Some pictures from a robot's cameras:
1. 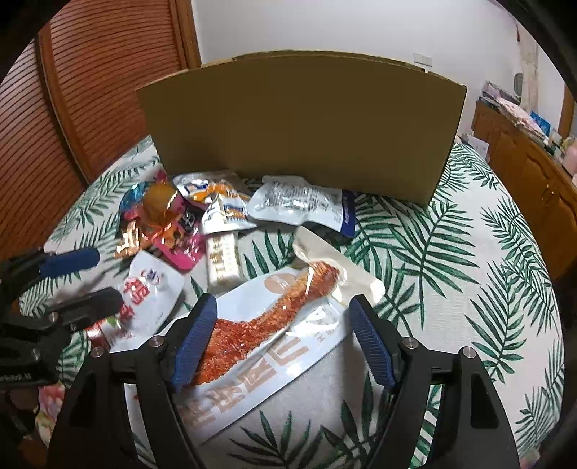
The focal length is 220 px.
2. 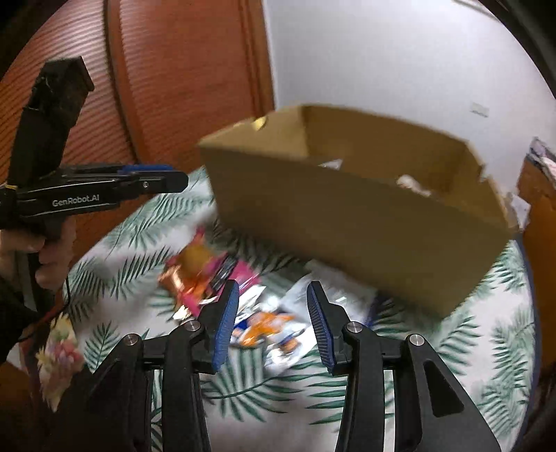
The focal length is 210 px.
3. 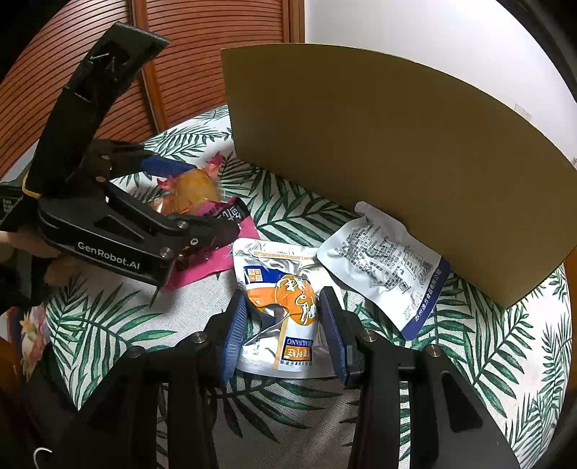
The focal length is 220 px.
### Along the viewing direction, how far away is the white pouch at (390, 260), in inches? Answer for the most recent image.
4.8

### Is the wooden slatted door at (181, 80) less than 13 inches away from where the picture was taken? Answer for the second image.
no

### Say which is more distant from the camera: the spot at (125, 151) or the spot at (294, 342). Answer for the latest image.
spot at (125, 151)

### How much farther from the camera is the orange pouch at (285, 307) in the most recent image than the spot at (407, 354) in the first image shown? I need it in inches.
1.7

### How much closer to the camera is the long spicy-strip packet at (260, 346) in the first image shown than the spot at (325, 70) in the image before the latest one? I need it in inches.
54.5

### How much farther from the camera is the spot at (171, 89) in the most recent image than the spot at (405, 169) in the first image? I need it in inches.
15.1

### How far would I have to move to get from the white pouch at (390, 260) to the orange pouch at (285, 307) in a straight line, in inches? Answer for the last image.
2.7

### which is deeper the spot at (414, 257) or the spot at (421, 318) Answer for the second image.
spot at (421, 318)

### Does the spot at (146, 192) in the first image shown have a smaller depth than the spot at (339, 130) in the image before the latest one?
yes

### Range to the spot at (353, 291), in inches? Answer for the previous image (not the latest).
7.5

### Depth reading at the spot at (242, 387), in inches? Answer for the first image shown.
3.8

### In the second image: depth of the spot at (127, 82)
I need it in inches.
18.4

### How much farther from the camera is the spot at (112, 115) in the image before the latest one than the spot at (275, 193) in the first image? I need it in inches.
13.0

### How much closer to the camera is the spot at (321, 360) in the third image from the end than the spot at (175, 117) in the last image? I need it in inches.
20.2

